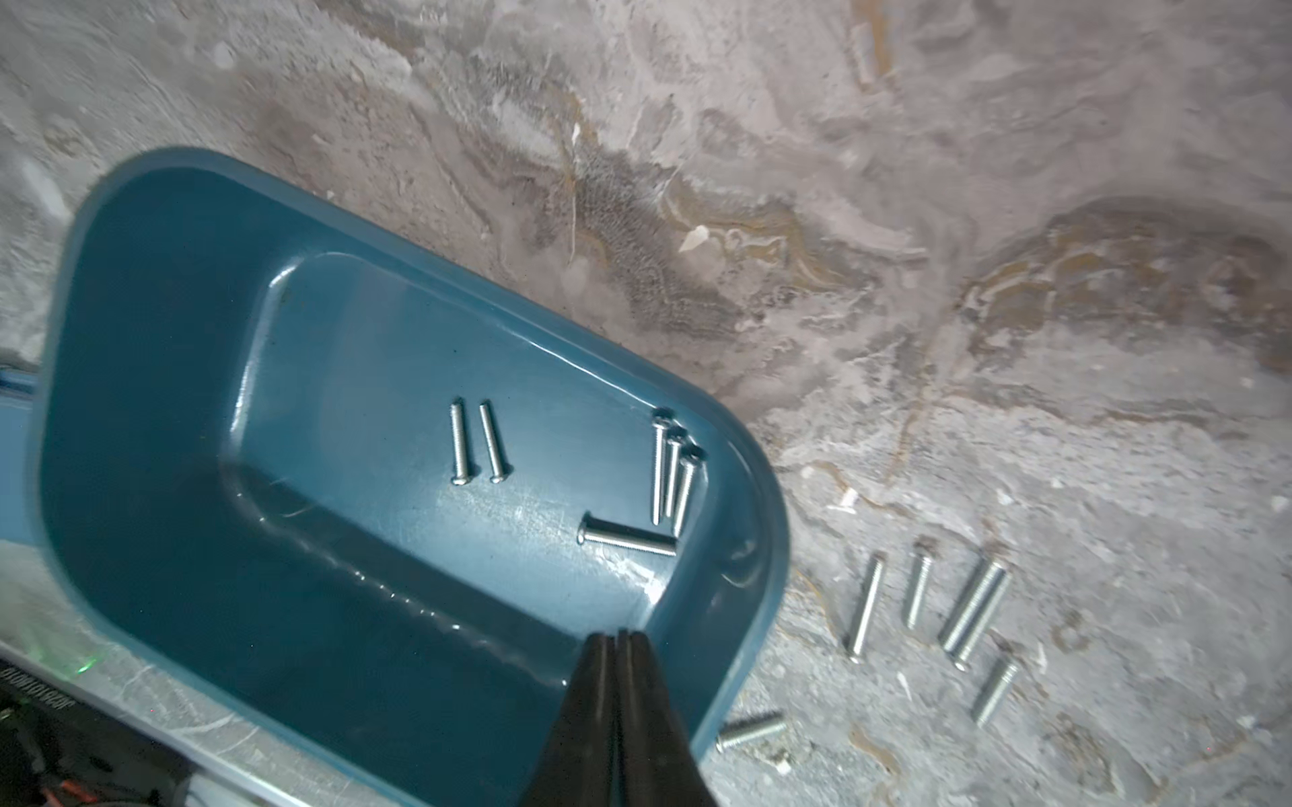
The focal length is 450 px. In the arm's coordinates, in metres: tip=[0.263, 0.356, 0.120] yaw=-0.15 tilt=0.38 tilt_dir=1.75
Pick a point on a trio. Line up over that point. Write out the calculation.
Trio: pixel (671, 475)
Spot straight below the gripper: (656, 499)
Error right in the picture ≈ 0.007 m
Error up in the picture ≈ 0.010 m
Picture right, in the arm's axes = (cos(yaw), sin(yaw)) = (cos(-0.15), sin(-0.15)) = (0.989, -0.149)
Picture up, in the arm's axes = (-sin(yaw), cos(yaw)) = (0.149, 0.989)
Move = error right × picture right + error up × picture up = 0.007 × (0.989, -0.149) + 0.010 × (0.149, 0.989) = (0.008, 0.009) m
Goal = tip + move = (0.263, 0.356) + (0.008, 0.009) = (0.271, 0.365) m
Distance to move = √(0.008² + 0.009²) = 0.012 m
Lined up already (within 0.02 m)? 0.012 < 0.02, so yes
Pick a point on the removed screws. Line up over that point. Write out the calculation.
Removed screws: pixel (971, 614)
Spot straight below the gripper: (656, 499)
Error right in the picture ≈ 0.130 m
Error up in the picture ≈ -0.039 m
Picture right, in the arm's axes = (cos(yaw), sin(yaw)) = (cos(-0.15), sin(-0.15)) = (0.989, -0.149)
Picture up, in the arm's axes = (-sin(yaw), cos(yaw)) = (0.149, 0.989)
Move = error right × picture right + error up × picture up = 0.130 × (0.989, -0.149) + (-0.039) × (0.149, 0.989) = (0.123, -0.058) m
Goal = tip + move = (0.263, 0.356) + (0.123, -0.058) = (0.386, 0.298) m
Distance to move = √(0.123² + (-0.058)²) = 0.136 m
Lined up already (within 0.02 m)? 0.136 ≥ 0.02, so no
